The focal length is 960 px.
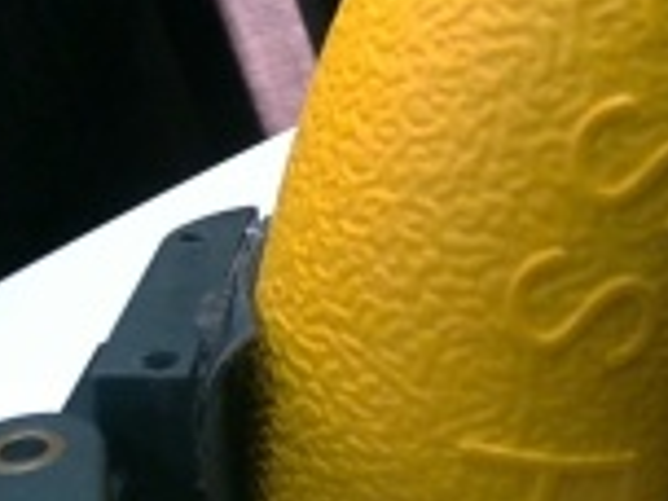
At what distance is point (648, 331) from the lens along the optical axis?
0.224 ft

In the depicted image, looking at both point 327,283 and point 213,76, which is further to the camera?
point 213,76

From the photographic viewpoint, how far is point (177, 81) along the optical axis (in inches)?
62.52

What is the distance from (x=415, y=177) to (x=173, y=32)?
157.0 centimetres

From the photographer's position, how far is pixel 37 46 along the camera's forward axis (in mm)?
1412

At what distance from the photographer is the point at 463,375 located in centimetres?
7.0

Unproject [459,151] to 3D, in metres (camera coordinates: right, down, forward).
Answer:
(0.009, -0.007, 0.066)

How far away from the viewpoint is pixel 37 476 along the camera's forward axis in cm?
6.7

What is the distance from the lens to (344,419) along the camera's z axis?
7.4 cm

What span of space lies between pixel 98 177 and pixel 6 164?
150 millimetres

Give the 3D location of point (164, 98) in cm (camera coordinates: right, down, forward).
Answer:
(-27.4, -24.9, 157.3)

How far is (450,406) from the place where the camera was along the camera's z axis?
2.77 inches

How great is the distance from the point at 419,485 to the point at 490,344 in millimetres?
13

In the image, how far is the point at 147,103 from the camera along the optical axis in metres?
1.551

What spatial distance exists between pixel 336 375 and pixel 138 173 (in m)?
1.523

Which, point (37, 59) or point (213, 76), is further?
point (213, 76)

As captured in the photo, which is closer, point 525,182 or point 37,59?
point 525,182
